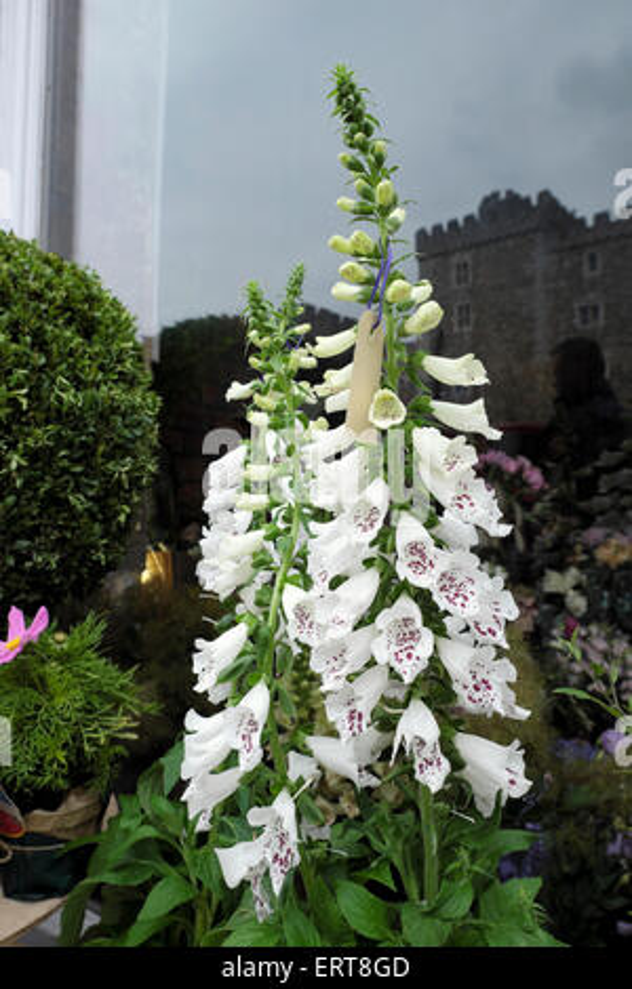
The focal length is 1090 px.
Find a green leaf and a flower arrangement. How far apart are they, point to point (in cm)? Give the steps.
Green leaf: pixel (363, 912), depth ≈ 65.0 cm
Flower arrangement: pixel (344, 640), depth ≈ 61.6 cm
Gap in the image plane ≈ 16.8 cm
Depth gap = 65.0 - 61.6 = 3.4 cm
Total distance = √(gap in the image plane² + depth gap²) = √(16.8² + 3.4²) = 17.1 cm
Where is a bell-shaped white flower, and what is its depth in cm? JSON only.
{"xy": [264, 851], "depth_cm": 63.2}
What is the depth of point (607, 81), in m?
0.905
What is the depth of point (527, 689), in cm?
91.2
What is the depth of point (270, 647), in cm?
65.6
